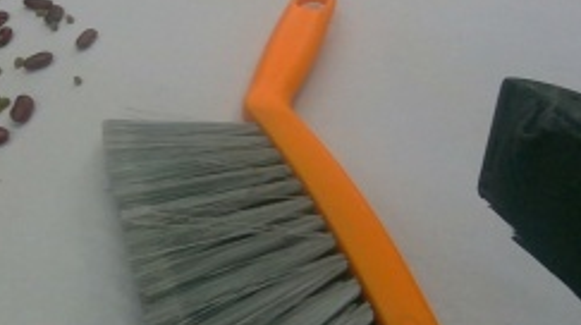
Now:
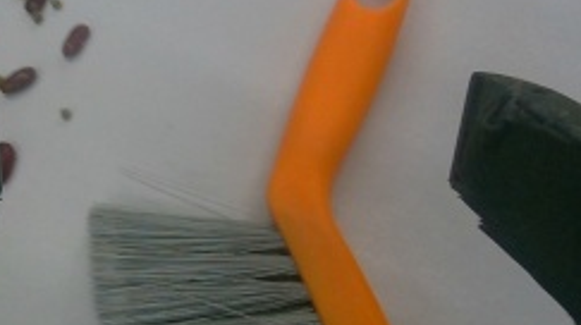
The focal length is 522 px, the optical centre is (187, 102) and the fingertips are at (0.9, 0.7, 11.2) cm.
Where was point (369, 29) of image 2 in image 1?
[309, 20]
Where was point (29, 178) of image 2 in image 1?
[46, 119]
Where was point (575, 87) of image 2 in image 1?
[454, 64]
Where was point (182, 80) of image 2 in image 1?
[172, 60]
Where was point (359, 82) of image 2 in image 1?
[306, 46]
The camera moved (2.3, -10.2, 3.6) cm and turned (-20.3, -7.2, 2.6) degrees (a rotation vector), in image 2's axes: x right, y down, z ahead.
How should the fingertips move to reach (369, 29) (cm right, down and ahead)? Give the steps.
Same point in image 1: (309, 20)
Lens distortion: small
With the camera's turn undone = (309, 20) rotated by (20.3, 7.2, -2.6) degrees = (394, -207)
Shift in y = -207 - 29 = -236 px
Pixels from centre = -207 - 102 = -309 px
Depth = (focal length × move down - pixels from centre × move ahead) / shift = (522 × (-10.2) - (-309) × 3.6) / (-236) = (-5324.4 - (-1112.4)) / (-236) = -4212 / (-236) = 17.8 cm
Right of the camera = (x - centre x) × depth / focal length = (369 - 187) × 17.8 / 522 = 6.2 cm
Down from the camera = (y - centre y) × depth / focal length = (29 - 102) × 17.8 / 522 = -2.5 cm
Offset = (right, down, depth) - fingertips = (6.2, -2.5, 17.8) - (0.9, 0.7, 11.2) = (5.3, -3.2, 6.6) cm
Between the fingers? no
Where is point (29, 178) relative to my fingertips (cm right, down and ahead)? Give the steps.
Same point in image 1: (46, 119)
Lens distortion: small
With the camera's turn undone = (46, 119) rotated by (20.3, 7.2, -2.6) degrees = (106, -65)
Shift in y = -65 - 178 = -243 px
Pixels from centre = -65 - 102 = -167 px
Depth = (focal length × move down - pixels from centre × move ahead) / shift = (522 × (-10.2) - (-167) × 3.6) / (-243) = (-5324.4 - (-601.2)) / (-243) = -4723.2 / (-243) = 19.4 cm
Right of the camera = (x - centre x) × depth / focal length = (29 - 187) × 19.4 / 522 = -5.9 cm
Down from the camera = (y - centre y) × depth / focal length = (178 - 102) × 19.4 / 522 = 2.8 cm
Offset = (right, down, depth) - fingertips = (-5.9, 2.8, 19.4) - (0.9, 0.7, 11.2) = (-6.8, 2.1, 8.2) cm
Between the fingers? no
